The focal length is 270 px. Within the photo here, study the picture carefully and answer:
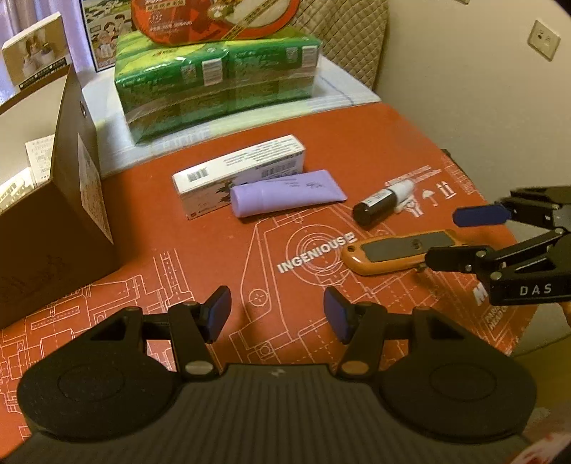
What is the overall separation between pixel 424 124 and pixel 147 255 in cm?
94.9

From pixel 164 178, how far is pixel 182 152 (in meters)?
0.044

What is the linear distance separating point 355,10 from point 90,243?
2.867 feet

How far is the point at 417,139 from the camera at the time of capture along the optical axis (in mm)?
344

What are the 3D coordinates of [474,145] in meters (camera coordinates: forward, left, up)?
(0.654, -0.632, 0.259)

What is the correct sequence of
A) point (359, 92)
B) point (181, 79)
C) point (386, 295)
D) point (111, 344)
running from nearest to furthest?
point (111, 344) < point (386, 295) < point (181, 79) < point (359, 92)

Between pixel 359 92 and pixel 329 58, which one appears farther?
pixel 329 58

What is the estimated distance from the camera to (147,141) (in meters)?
0.297

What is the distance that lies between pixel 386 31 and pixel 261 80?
788 mm

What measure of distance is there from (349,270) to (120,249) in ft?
0.696

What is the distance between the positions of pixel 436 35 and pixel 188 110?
821mm

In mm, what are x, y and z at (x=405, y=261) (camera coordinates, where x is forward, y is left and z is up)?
(212, -111, -30)

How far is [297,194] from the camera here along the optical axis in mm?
245

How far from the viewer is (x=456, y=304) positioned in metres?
0.208

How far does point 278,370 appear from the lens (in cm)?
6.0

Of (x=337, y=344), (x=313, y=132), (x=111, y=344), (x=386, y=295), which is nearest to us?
(x=111, y=344)

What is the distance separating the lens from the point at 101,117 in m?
0.327

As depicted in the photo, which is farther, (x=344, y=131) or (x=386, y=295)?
(x=344, y=131)

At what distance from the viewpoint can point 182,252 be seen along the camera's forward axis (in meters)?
0.224

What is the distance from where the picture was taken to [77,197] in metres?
0.149

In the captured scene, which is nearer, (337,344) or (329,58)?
(337,344)

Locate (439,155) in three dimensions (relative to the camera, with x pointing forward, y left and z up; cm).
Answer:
(33.0, -23.7, 10.4)

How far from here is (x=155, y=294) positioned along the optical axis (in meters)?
0.200
